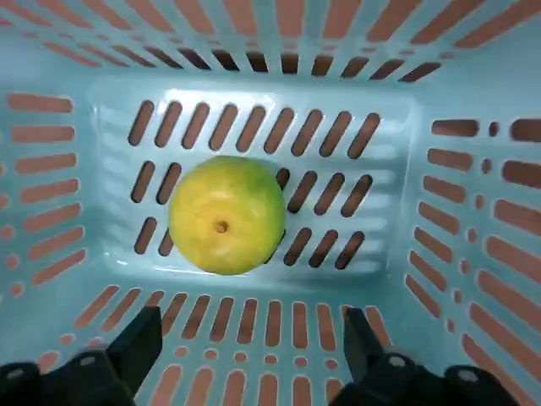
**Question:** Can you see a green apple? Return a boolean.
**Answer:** True

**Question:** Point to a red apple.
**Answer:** Not in frame

